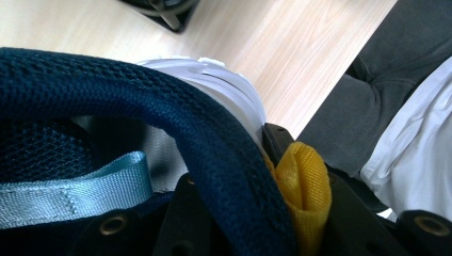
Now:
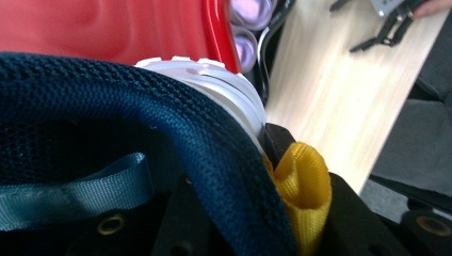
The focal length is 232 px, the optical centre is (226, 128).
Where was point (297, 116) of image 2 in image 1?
[237, 45]
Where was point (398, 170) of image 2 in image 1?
[319, 142]
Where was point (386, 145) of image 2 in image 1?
[316, 113]
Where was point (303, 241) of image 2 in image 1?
moved
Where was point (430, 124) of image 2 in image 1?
[358, 99]
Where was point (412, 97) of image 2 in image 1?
[347, 71]
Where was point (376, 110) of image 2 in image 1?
[326, 61]
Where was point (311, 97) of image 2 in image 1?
[260, 24]
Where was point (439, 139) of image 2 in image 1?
[363, 115]
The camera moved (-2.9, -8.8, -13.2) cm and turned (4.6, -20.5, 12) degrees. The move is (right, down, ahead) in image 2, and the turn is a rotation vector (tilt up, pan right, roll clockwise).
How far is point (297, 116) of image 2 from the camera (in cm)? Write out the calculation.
Match in image 1: (237, 45)
Lens distortion: small
Corrected for the turn = (237, 45) rotated by (-4.6, 20.5, -12) degrees = (306, 51)
Shift in y = 51 - 116 = -65 px
Pixels from centre = 51 - 128 = -77 px
Depth = (focal length × move down - pixels from centre × move ahead) / shift = (232 × (-8.8) - (-77) × (-13.2)) / (-65) = (-2041.6 - 1016.4) / (-65) = -3058 / (-65) = 47.0 cm
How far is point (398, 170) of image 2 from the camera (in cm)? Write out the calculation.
Match in image 1: (319, 142)
Lens distortion: small
Corrected for the turn = (319, 142) rotated by (-4.6, 20.5, -12) degrees = (441, 132)
Shift in x = 441 - 398 = 43 px
Pixels from centre = 441 - 226 = 215 px
Depth = (focal length × move right - pixels from centre × move ahead) / shift = (232 × (-2.9) - 215 × (-13.2)) / 43 = (-672.8 - (-2838)) / 43 = 2165.2 / 43 = 50.4 cm
